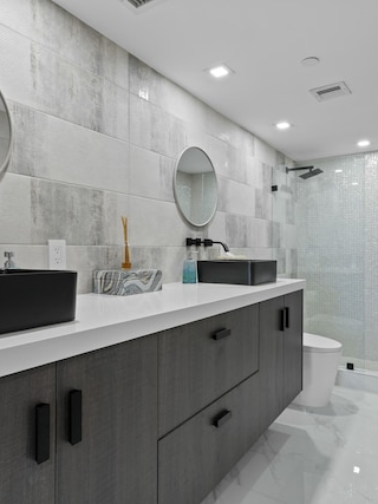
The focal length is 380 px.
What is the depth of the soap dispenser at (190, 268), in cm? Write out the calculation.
Opposite edges: (189, 248), (190, 283)
Real size ≈ 20.2 cm
Size in the image = √((190 − 189)² + (283 − 248)²) = 35 px
Depth = focal length × real size / size in the image = 380 × 20.2 / 35 = 219.3 cm
